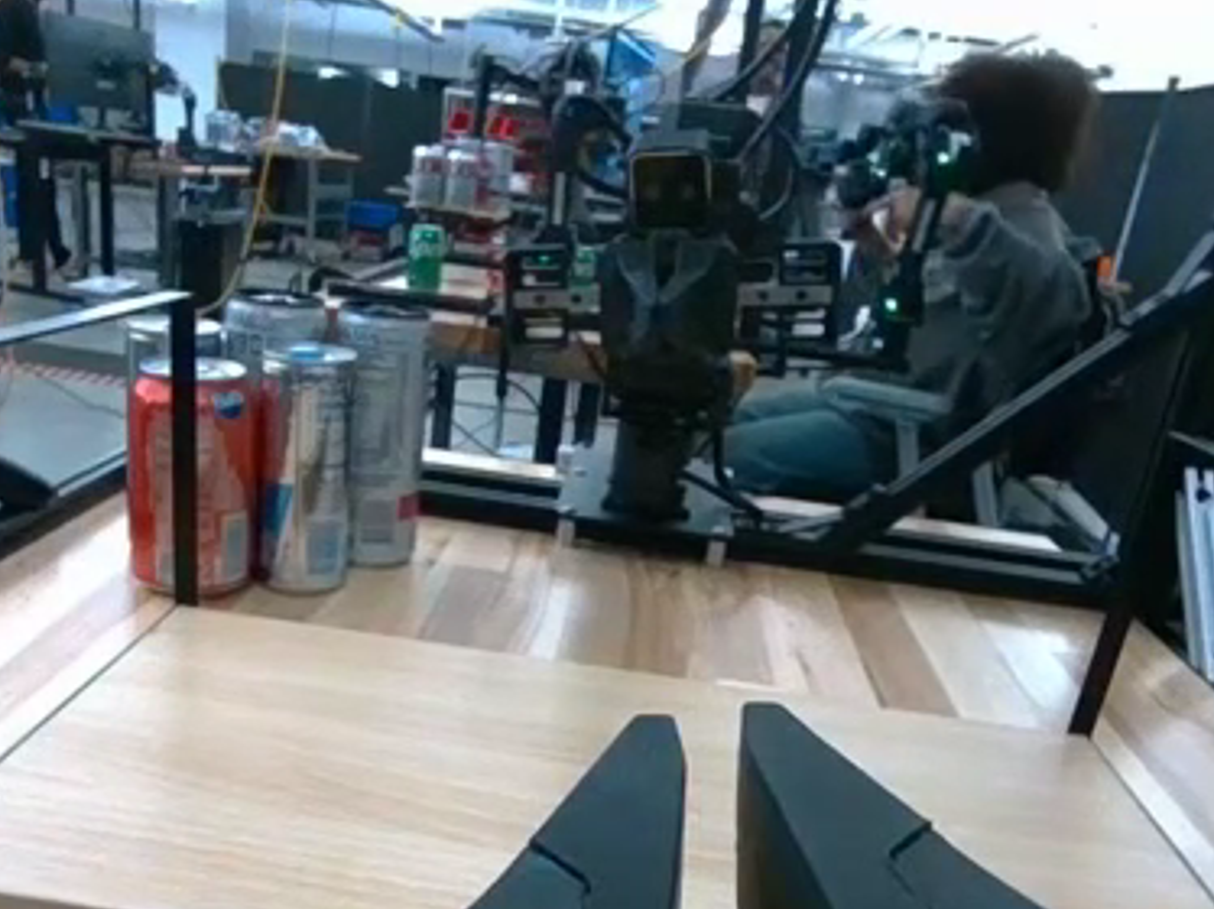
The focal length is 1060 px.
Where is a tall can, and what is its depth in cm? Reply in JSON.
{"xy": [378, 329], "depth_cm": 60.7}
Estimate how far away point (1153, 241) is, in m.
3.624
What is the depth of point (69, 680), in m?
0.481
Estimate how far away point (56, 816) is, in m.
0.312
